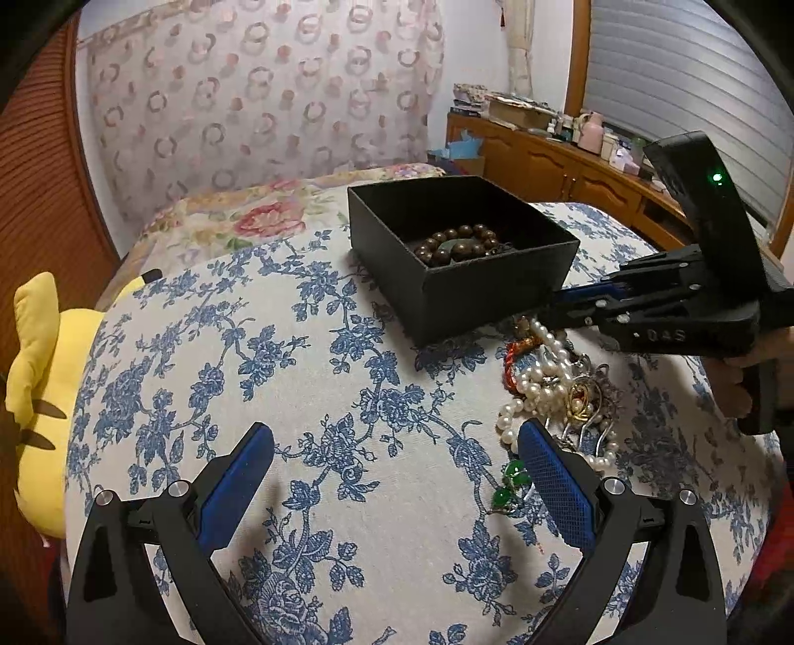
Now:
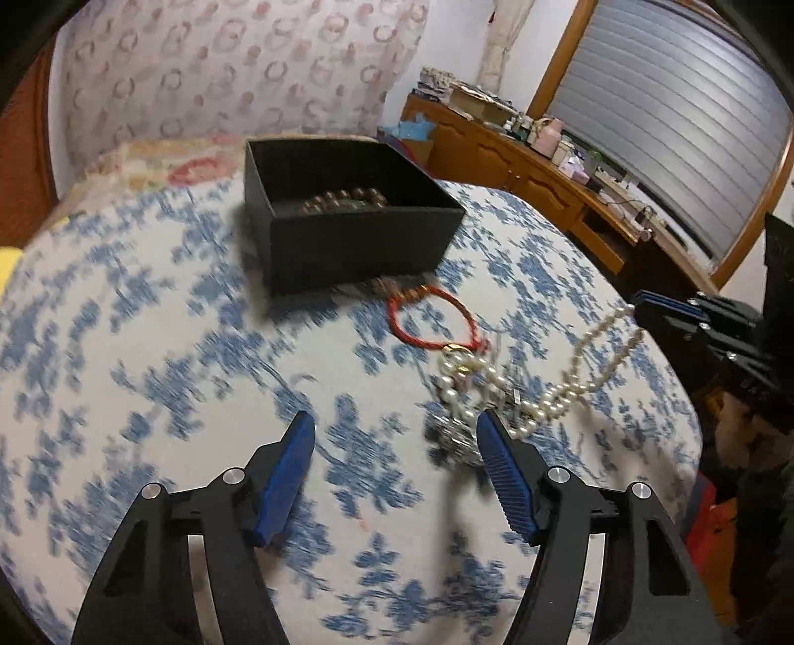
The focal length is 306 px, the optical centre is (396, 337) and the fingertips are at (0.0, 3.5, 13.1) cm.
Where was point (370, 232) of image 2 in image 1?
[508, 274]
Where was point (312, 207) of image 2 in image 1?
[429, 250]
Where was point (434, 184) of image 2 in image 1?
[539, 213]
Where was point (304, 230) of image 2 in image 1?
[455, 280]
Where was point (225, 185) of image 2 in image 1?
[324, 234]
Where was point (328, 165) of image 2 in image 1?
[432, 205]
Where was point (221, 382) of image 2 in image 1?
[390, 439]
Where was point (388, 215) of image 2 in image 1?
[524, 256]
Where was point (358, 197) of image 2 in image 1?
[466, 235]
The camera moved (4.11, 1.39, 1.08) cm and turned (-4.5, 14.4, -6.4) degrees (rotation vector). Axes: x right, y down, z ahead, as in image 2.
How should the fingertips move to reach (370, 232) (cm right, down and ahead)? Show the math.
In image 1: (508, 274)
Lens distortion: too large to triangulate
Depth by eye ≈ 16.4 cm
Right of the camera ≈ -1.5 cm
Down from the camera ≈ -5.9 cm
From the fingertips = (right, down, depth) − fingertips = (-1.5, -5.9, 16.4) − (0.0, 3.5, 13.1) = (-1.5, -9.4, 3.3) cm
Between the fingers? no
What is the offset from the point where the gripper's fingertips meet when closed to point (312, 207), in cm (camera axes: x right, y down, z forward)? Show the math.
In image 1: (429, 250)
Lens distortion: too large to triangulate
Depth by eye ≈ 22.0 cm
Right of the camera ≈ -6.6 cm
Down from the camera ≈ -10.3 cm
From the fingertips = (right, down, depth) − fingertips = (-6.6, -10.3, 22.0) − (0.0, 3.5, 13.1) = (-6.6, -13.8, 8.9) cm
Between the fingers? no
